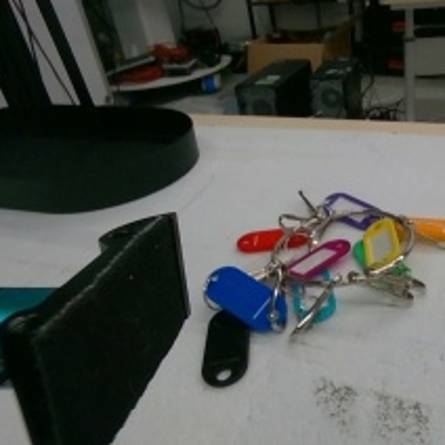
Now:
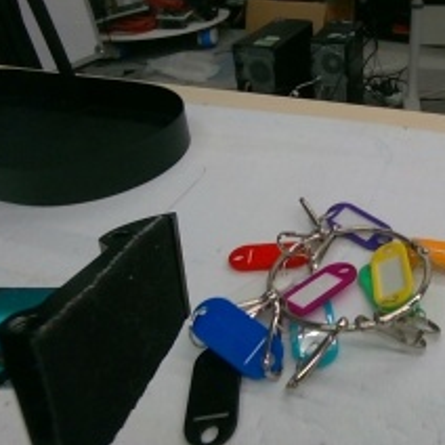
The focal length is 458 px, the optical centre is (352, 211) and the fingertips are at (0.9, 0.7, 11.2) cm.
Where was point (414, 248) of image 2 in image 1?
[401, 222]
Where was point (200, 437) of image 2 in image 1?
[216, 377]
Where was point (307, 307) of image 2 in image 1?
[307, 273]
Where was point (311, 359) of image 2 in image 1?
[311, 311]
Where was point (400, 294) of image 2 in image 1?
[388, 257]
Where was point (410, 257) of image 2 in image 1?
[397, 229]
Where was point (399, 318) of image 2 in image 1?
[387, 272]
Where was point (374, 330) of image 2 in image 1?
[366, 284]
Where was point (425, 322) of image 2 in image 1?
[411, 279]
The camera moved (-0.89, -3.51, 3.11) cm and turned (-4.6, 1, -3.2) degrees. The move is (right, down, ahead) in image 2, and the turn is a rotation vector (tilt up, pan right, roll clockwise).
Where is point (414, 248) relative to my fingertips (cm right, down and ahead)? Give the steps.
In image 1: (401, 222)
Lens distortion: small
Corrected for the turn = (401, 222) rotated by (4.6, -1, 3.2) degrees = (393, 188)
Parallax in y = 188 - 248 = -60 px
Pixels from centre = 188 - 211 = -23 px
Depth = (focal length · move down - pixels from centre · move ahead) / parallax = (458 · (-3.51) - (-23) · 3.11) / (-60) = (-1607.58 - (-71.53)) / (-60) = -1536.05 / (-60) = 25.6 cm
Right of the camera = (x - centre x) · depth / focal length = (414 - 352) · 25.6 / 458 = 3.5 cm
Down from the camera = (y - centre y) · depth / focal length = (248 - 211) · 25.6 / 458 = 2.1 cm
From the fingertips = (right, down, depth) - fingertips = (3.5, 2.1, 25.6) - (0.9, 0.7, 11.2) = (2.6, 1.4, 14.4) cm
Between the fingers? no
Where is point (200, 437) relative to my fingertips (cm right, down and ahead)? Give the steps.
In image 1: (216, 377)
Lens distortion: small
Corrected for the turn = (216, 377) rotated by (4.6, -1, 3.2) degrees = (203, 329)
Parallax in y = 329 - 437 = -108 px
Pixels from centre = 329 - 211 = 118 px
Depth = (focal length · move down - pixels from centre · move ahead) / parallax = (458 · (-3.51) - 118 · 3.11) / (-108) = (-1607.58 - 366.98) / (-108) = -1974.56 / (-108) = 18.3 cm
Right of the camera = (x - centre x) · depth / focal length = (200 - 352) · 18.3 / 458 = -6.1 cm
Down from the camera = (y - centre y) · depth / focal length = (437 - 211) · 18.3 / 458 = 9.0 cm
From the fingertips = (right, down, depth) - fingertips = (-6.1, 9.0, 18.3) - (0.9, 0.7, 11.2) = (-7.0, 8.3, 7.1) cm
Between the fingers? no
